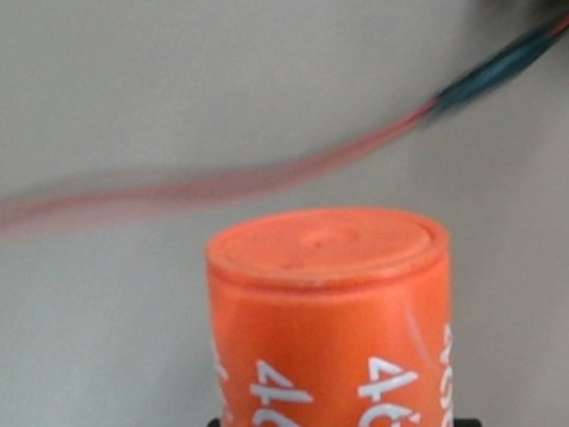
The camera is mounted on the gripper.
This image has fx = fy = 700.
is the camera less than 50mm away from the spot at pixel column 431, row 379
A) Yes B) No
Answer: B
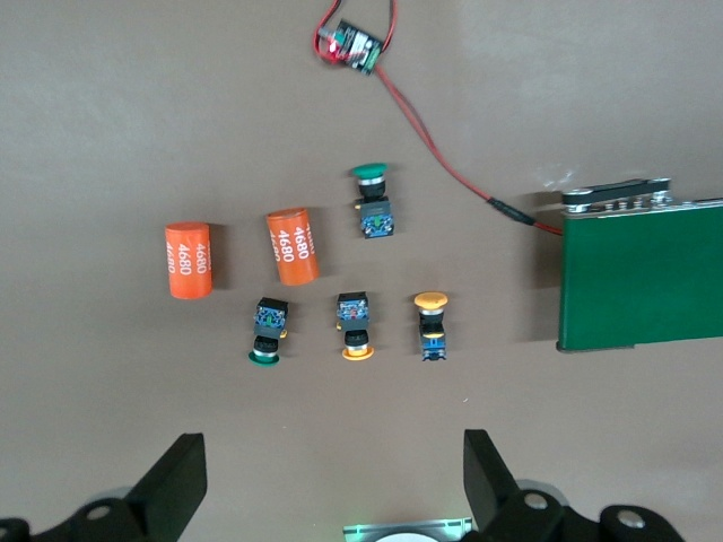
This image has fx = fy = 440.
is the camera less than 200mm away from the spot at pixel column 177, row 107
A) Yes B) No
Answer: B
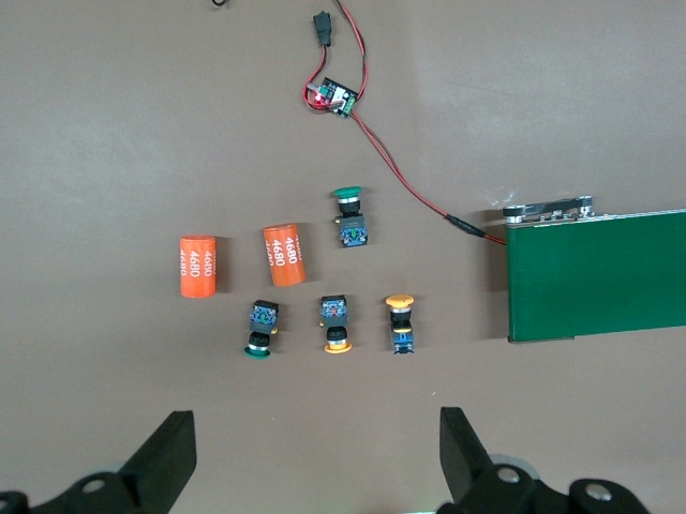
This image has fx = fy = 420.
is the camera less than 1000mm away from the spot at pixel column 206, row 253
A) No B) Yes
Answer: B
